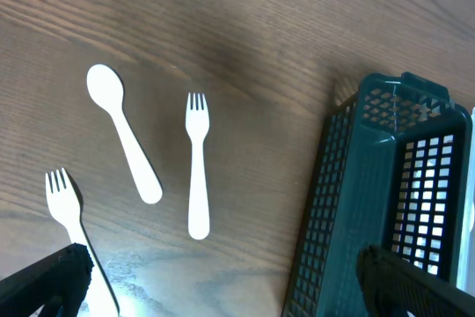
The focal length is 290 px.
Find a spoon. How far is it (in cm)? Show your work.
Position in the image: (105, 84)
Edge pixels: (94, 65), (160, 198)
Apparent span = √((160 − 94)² + (198 − 65)²) = 148 px
True span ≈ 16.0 cm
Distance = focal length × true span ÷ apparent span = 290 × 16.0 ÷ 148 = 31.4 cm
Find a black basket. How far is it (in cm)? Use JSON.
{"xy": [388, 188], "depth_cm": 35.0}
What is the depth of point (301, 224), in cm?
32.7
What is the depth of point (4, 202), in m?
0.272
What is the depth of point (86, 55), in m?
0.307
